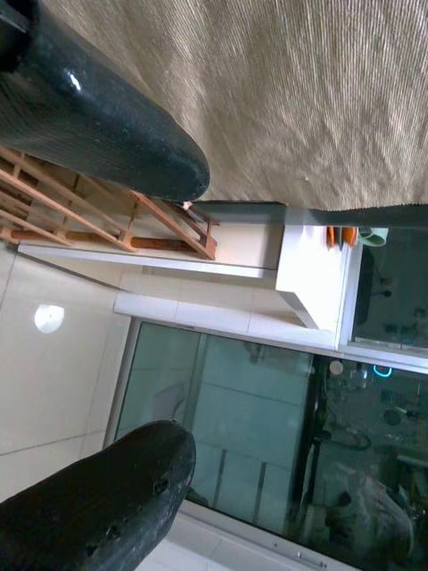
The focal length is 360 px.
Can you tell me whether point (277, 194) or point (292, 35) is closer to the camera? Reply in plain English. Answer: Point (292, 35) is in front.
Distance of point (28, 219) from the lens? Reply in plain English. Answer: It's about 74.4cm away.
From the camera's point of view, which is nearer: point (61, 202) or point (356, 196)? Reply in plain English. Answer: Point (356, 196) is in front.
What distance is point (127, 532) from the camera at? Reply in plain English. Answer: 6.5cm.
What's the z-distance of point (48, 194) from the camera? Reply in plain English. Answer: Close to 59.7cm.
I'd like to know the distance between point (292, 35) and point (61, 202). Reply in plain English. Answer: Best guess: 53.8cm.
